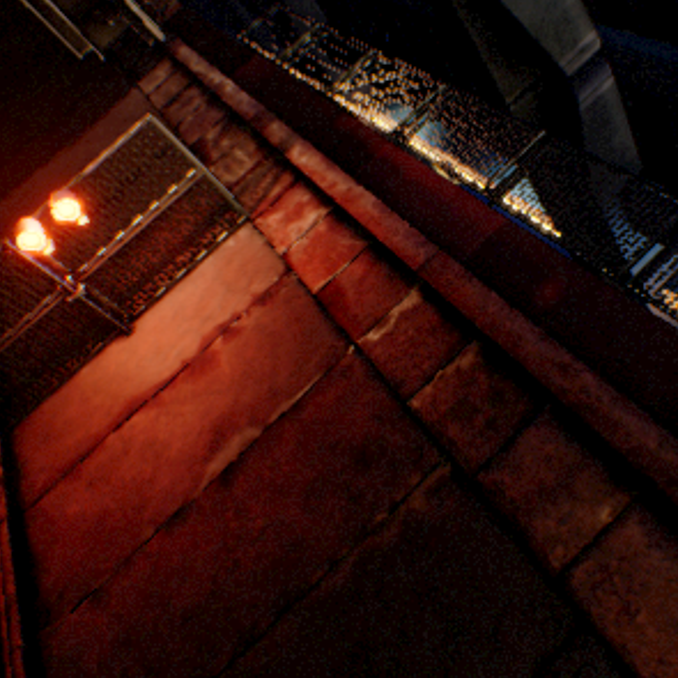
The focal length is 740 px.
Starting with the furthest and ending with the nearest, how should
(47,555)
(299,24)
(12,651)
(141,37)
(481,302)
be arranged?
1. (299,24)
2. (141,37)
3. (47,555)
4. (12,651)
5. (481,302)

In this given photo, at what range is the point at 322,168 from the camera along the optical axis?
1063 cm

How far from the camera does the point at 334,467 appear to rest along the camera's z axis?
7664mm

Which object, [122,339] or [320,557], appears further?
[122,339]

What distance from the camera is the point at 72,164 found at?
55.4 feet

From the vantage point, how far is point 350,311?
879cm

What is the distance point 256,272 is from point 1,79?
19.1 metres

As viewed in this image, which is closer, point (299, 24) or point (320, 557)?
point (320, 557)

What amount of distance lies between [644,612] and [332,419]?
3.80m

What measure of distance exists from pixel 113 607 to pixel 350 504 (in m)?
2.92

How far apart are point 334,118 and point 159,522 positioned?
6856mm

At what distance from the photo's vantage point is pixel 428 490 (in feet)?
22.4

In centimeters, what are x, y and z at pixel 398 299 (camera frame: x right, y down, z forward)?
(73, -48, 843)

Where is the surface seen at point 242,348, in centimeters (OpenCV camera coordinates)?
(-116, 7, 964)

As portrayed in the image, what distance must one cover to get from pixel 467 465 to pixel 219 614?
2.81 m

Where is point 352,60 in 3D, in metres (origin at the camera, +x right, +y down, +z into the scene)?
(0.90, -15.48, 39.79)

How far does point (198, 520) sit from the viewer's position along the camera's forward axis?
27.5ft

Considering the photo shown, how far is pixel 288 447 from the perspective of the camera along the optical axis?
26.9ft

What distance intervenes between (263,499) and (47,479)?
152 inches

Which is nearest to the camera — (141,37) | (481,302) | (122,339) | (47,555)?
(481,302)

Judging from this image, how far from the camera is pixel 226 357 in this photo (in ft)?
32.0

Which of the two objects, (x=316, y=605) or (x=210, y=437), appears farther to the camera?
(x=210, y=437)

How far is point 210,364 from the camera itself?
986cm
